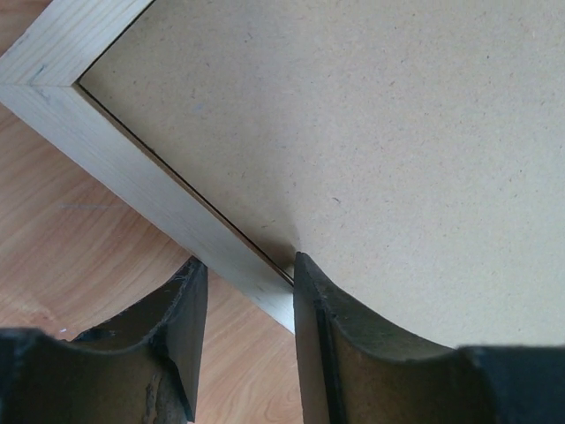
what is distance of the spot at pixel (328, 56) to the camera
around 5 in
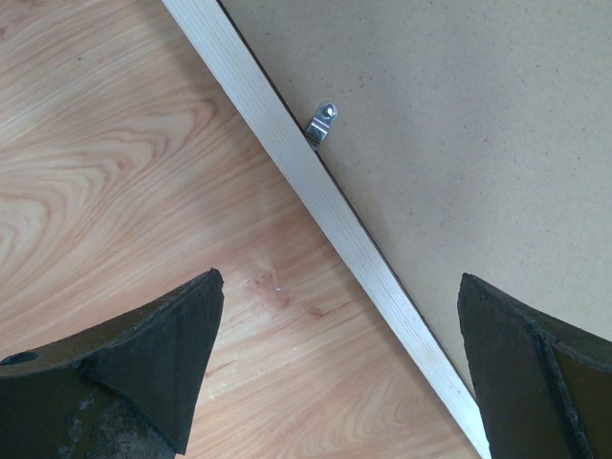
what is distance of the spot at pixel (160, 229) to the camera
around 9 in
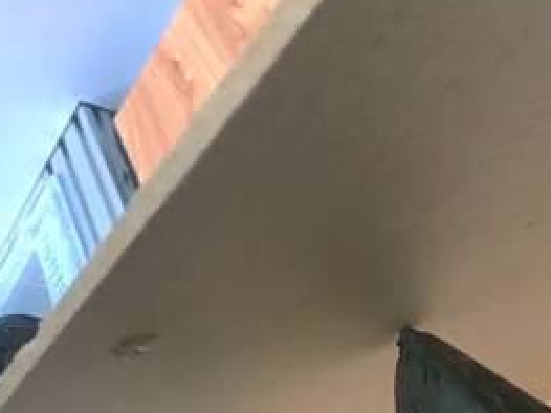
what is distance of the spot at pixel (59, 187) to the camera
around 33 in
